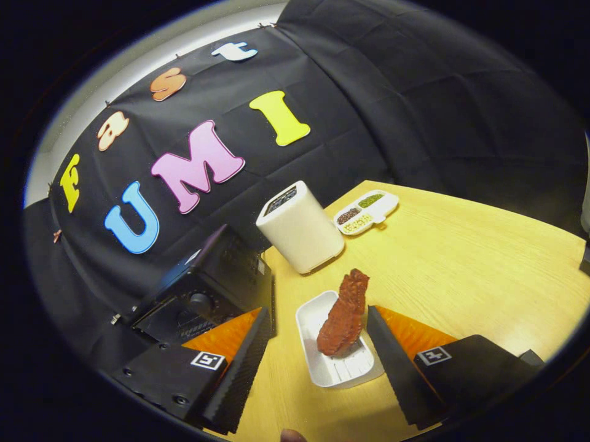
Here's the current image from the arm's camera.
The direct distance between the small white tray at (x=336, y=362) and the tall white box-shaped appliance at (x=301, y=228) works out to 10.3 inches.
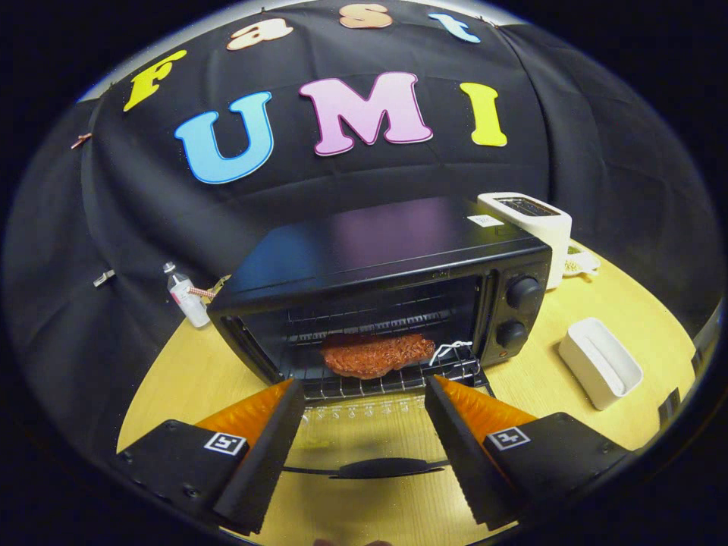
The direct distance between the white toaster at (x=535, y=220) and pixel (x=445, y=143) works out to 19.8 inches.
